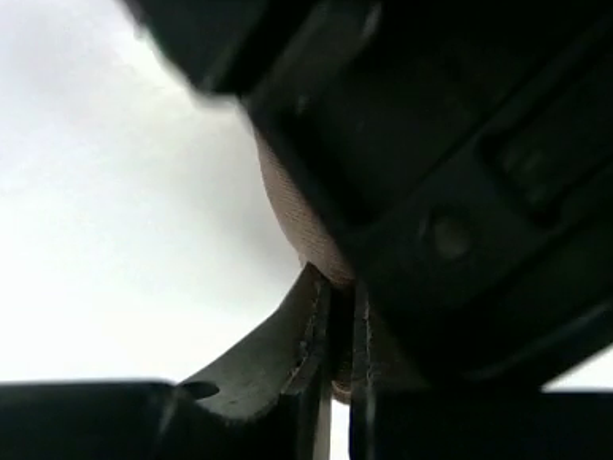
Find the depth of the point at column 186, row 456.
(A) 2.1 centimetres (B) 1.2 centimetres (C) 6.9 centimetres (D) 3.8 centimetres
D
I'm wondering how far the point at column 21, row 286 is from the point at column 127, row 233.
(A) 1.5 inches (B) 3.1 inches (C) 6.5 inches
A
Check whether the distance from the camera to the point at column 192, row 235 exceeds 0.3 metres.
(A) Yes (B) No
B
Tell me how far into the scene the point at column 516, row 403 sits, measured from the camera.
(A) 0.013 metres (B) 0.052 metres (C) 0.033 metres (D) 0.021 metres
C
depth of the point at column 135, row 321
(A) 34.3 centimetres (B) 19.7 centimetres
B
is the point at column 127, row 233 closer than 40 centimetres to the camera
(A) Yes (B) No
A
